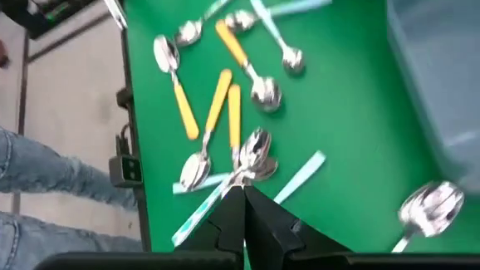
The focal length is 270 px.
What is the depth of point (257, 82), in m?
0.385
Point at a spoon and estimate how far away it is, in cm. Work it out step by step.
Position in the image: (431, 208)
Opposite edges: (398, 241), (454, 185)
Apparent span = √((454 − 398)² + (241 − 185)²) = 79 px
Real span ≈ 7.7 cm
Depth = focal length × real span / apparent span = 270 × 7.7 / 79 = 26.3 cm
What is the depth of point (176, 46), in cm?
46.7
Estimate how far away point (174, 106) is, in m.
0.442
